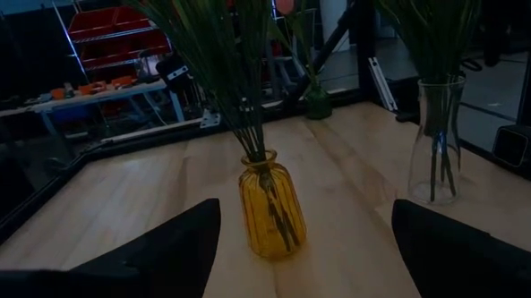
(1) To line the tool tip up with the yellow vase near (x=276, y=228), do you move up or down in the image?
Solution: down
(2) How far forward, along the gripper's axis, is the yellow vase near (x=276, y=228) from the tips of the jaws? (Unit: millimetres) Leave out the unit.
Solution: 167
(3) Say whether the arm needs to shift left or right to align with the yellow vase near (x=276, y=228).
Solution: left
